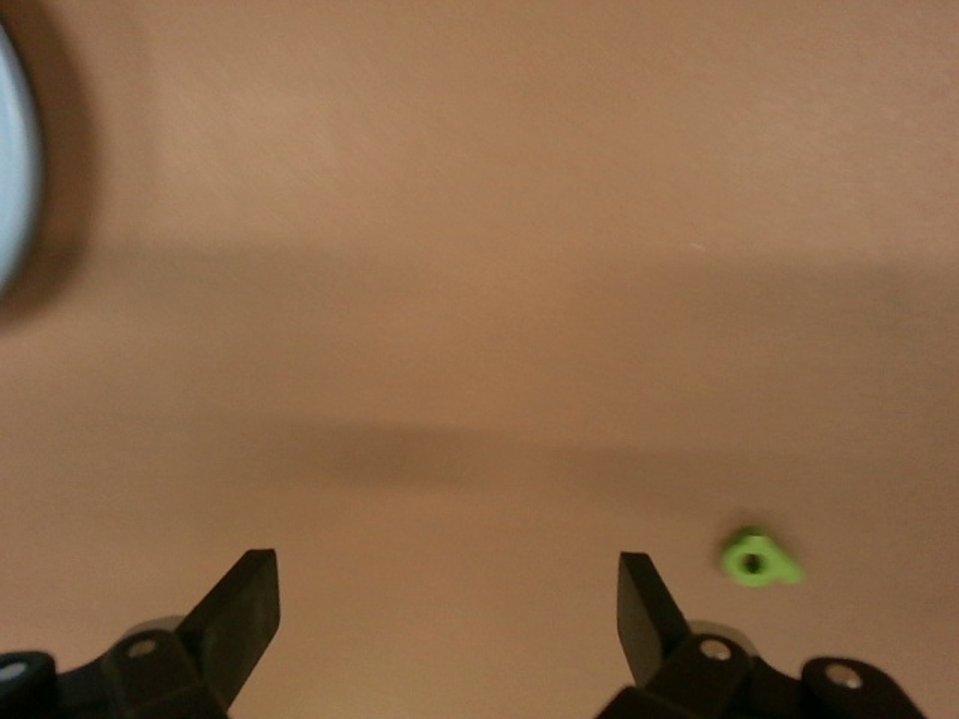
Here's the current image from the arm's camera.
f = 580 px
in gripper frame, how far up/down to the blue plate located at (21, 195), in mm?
126 millimetres up.
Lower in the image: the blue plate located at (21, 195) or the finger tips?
The finger tips.
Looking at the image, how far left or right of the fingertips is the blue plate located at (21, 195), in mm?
183 millimetres left.
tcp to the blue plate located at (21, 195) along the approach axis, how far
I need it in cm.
8.7 centimetres.
